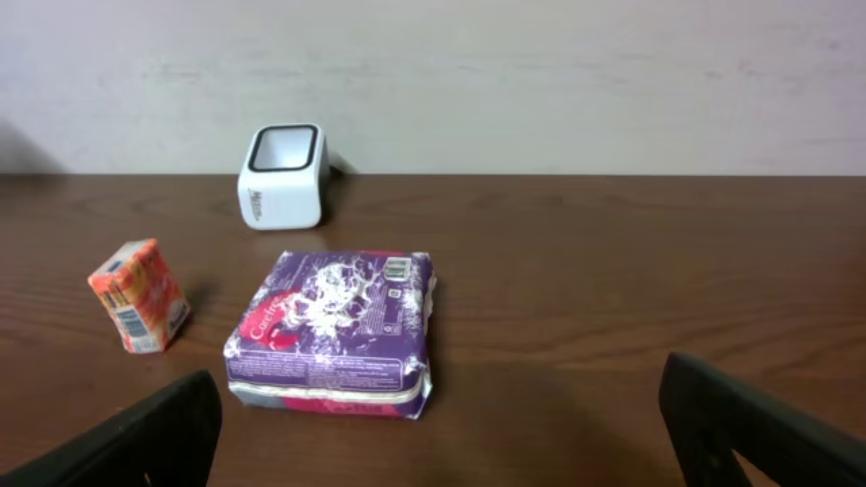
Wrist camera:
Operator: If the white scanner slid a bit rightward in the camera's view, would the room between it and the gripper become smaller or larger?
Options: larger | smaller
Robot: smaller
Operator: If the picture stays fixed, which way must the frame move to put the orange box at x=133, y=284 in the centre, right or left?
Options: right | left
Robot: left
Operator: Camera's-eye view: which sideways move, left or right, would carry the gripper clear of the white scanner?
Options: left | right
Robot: right
